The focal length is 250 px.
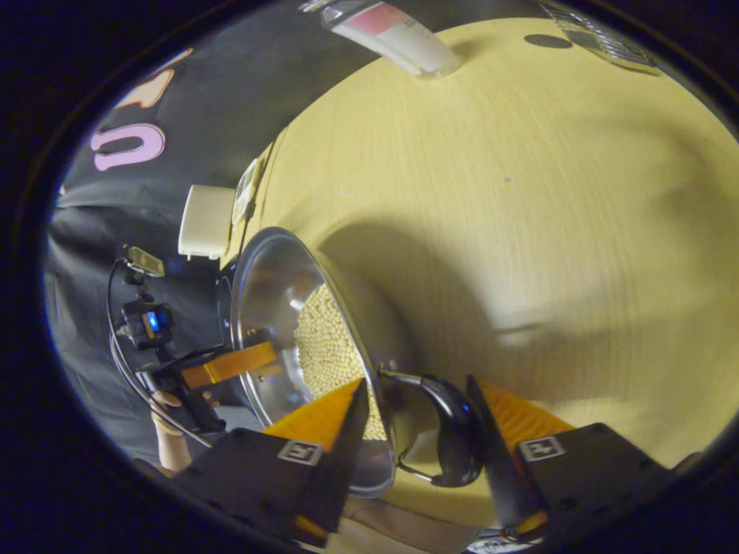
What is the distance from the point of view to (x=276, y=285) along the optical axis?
27.9 cm

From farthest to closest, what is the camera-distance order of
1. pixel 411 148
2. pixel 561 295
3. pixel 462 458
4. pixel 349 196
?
pixel 349 196 → pixel 411 148 → pixel 561 295 → pixel 462 458

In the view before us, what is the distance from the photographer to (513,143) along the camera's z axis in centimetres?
12.7

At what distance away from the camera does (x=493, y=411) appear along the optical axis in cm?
8.3

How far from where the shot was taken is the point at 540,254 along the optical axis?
118 mm

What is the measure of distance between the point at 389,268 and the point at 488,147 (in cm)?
13.5

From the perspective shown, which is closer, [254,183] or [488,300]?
[488,300]

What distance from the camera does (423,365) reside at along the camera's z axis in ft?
0.572

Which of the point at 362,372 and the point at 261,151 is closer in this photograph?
the point at 362,372

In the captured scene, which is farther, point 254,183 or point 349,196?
point 254,183

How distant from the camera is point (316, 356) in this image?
274mm

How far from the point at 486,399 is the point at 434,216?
142mm

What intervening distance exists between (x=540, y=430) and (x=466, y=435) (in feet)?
0.107

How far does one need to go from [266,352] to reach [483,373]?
26.8 cm

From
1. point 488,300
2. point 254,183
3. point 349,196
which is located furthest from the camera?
point 254,183

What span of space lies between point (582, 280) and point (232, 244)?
0.761m

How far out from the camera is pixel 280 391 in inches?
11.66

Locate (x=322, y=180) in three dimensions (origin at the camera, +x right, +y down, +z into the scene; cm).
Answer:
(-6.5, -13.9, 29.2)

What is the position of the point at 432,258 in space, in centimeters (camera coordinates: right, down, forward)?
(4.5, -1.5, 17.4)

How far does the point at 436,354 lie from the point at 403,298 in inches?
2.16

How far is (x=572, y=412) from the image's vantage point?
0.091 meters

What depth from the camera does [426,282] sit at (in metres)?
0.177

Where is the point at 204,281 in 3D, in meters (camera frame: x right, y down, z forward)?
(-0.683, 0.013, 0.845)
